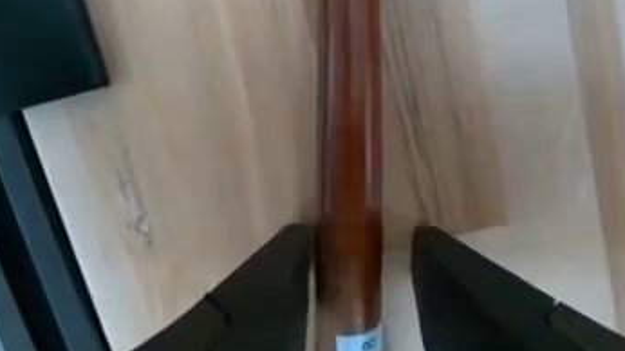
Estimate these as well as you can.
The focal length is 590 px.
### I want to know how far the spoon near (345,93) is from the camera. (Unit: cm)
About 8 centimetres from the camera.

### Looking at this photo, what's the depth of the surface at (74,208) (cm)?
Approximately 9 centimetres.

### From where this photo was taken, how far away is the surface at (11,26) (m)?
Close to 0.08 metres.

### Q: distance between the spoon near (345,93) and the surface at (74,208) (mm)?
46 millimetres or so.

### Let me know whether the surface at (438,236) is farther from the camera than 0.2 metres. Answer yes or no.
no

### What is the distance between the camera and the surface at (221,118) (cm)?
The camera is 9 centimetres from the surface at (221,118).

